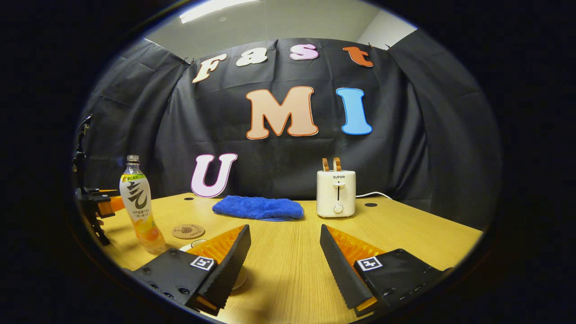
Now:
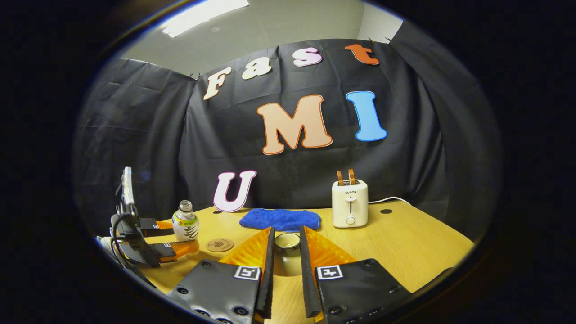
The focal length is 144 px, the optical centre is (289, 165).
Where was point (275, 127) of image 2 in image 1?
[262, 112]
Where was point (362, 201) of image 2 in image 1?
[350, 188]
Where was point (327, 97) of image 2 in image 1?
[318, 90]
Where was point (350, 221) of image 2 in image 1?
[337, 209]
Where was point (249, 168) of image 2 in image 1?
[229, 151]
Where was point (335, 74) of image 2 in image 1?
[328, 70]
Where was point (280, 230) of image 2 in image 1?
[259, 218]
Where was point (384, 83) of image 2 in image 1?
[375, 84]
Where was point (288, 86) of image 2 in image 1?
[280, 76]
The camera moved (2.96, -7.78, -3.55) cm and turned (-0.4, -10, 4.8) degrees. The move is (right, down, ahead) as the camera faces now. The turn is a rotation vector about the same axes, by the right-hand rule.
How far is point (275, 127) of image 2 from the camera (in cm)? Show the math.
Same point in image 1: (262, 112)
Lens distortion: too large to triangulate
Estimated depth ≈ 77.5 cm
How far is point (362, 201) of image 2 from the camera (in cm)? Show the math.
Same point in image 1: (350, 188)
Lens distortion: too large to triangulate
Estimated depth ≈ 41.8 cm
